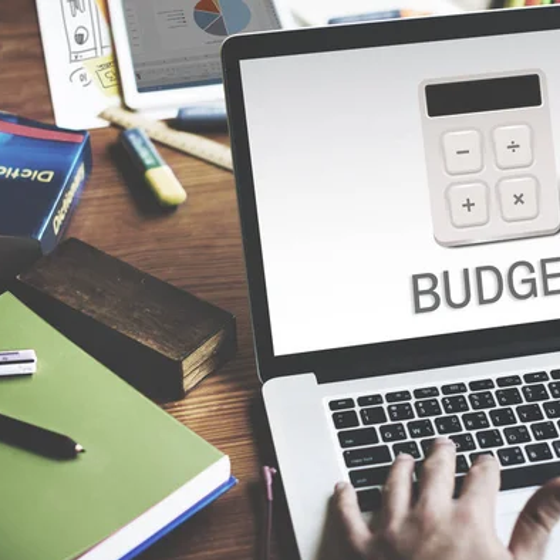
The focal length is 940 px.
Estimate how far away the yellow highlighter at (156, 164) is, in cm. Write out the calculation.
Opposite edges: (127, 128), (178, 205)
Real size ≈ 10.1 cm
Apparent size = √((178 - 127)² + (205 - 128)²) = 92 px
Distance = focal length × real size / apparent size = 940 × 10.1 / 92 = 103.2 cm
